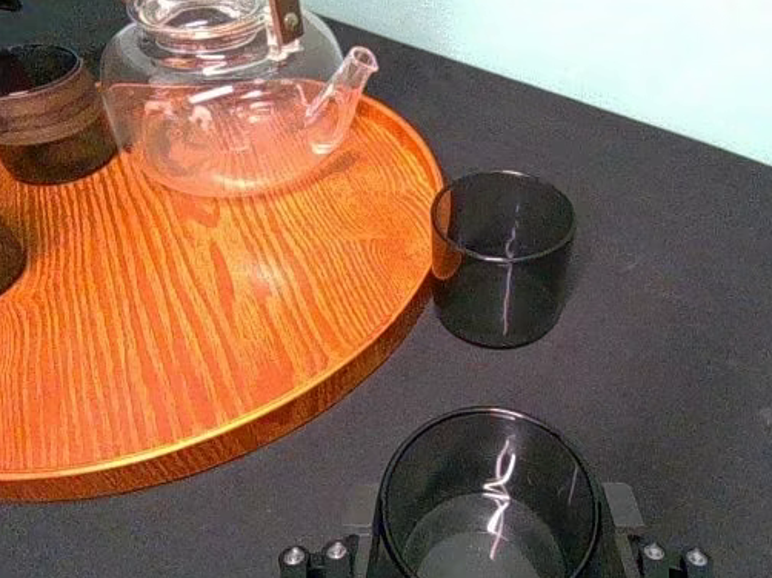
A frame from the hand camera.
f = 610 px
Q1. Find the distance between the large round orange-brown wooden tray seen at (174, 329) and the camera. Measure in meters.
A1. 0.294

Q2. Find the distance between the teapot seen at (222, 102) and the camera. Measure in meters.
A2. 0.323

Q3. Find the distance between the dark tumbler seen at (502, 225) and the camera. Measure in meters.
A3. 0.316

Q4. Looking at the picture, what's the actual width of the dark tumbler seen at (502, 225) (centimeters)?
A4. 6.2

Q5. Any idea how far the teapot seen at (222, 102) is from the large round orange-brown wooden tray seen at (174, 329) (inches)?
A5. 4.9

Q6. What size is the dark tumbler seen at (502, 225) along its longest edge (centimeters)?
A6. 8.6

